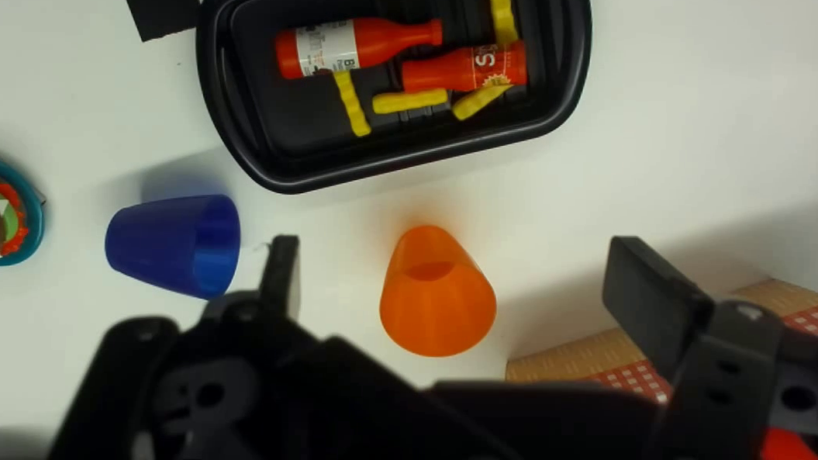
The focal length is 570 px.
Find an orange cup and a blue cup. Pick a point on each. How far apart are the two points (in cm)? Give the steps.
Orange cup: at (440, 299), depth ≈ 40.4 cm
Blue cup: at (174, 237), depth ≈ 39.2 cm
Difference in the image plane ≈ 19.1 cm
Depth difference = 40.4 - 39.2 = 1.2 cm
Distance = √(difference in the image plane² + depth difference²) = √(19.1² + 1.2²) = 19.1 cm
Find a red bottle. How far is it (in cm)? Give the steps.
Location: (350, 43)
Edge pixels: (277, 56), (441, 28)
Size in pixels = √((441 - 277)² + (56 - 28)²) = 166 px
True size ≈ 11.1 cm
Depth = focal length × true size / size in pixels = 570 × 11.1 / 166 = 38.1 cm
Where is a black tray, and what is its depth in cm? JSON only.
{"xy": [281, 119], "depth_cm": 41.7}
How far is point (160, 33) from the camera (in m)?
0.403
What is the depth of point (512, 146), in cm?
42.1
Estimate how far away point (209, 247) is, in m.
0.443
